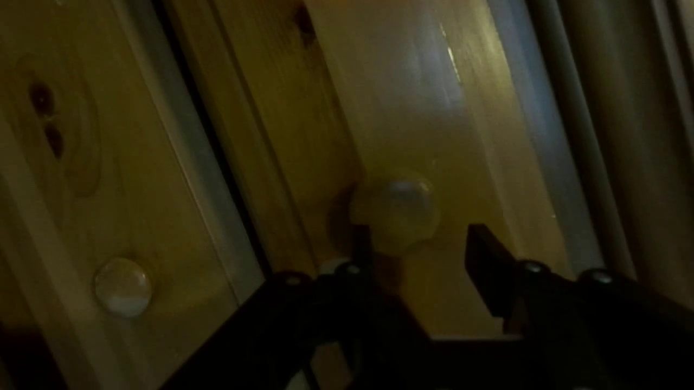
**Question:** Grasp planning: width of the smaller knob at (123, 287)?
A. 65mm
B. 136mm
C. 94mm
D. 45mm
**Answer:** D. 45mm

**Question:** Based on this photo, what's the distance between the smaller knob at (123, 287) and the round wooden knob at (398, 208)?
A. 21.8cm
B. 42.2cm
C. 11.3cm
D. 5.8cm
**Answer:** A. 21.8cm

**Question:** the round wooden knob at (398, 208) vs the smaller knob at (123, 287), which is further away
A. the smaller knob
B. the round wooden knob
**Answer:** A. the smaller knob

